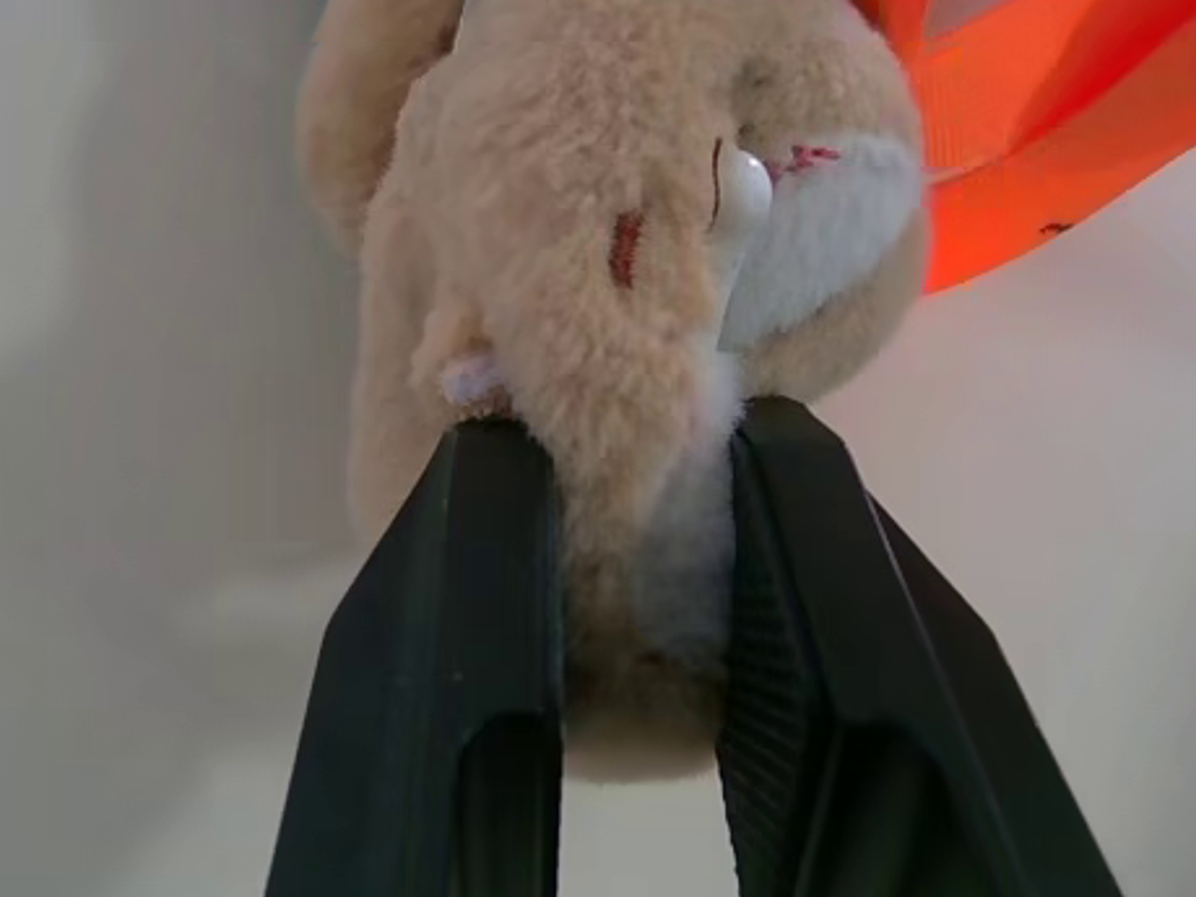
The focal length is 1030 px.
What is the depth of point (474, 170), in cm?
8.5
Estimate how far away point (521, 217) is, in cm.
8.1
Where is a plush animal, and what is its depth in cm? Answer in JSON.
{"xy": [630, 209], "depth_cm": 8.1}
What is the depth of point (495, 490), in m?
0.071
